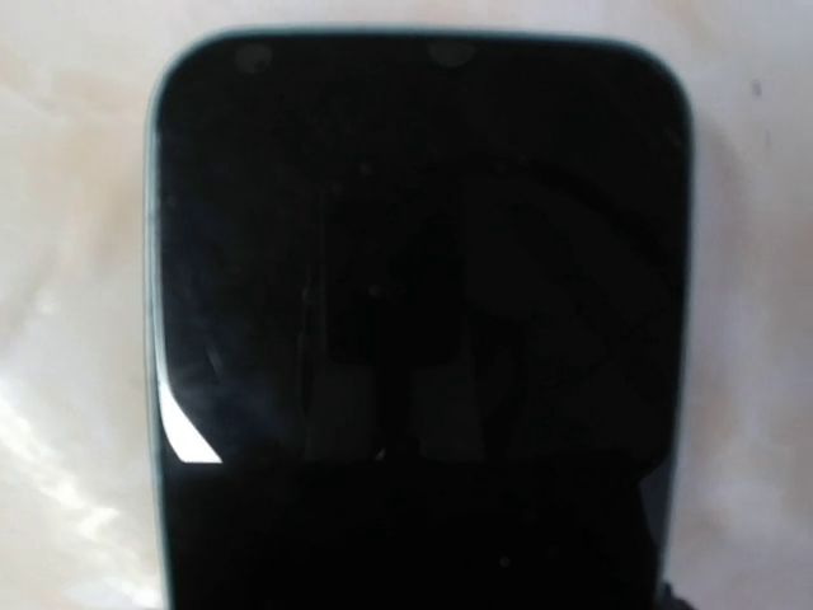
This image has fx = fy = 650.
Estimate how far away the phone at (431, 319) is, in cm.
8.2
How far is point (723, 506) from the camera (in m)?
0.116
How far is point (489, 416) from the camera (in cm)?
8.1
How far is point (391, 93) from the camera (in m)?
0.076
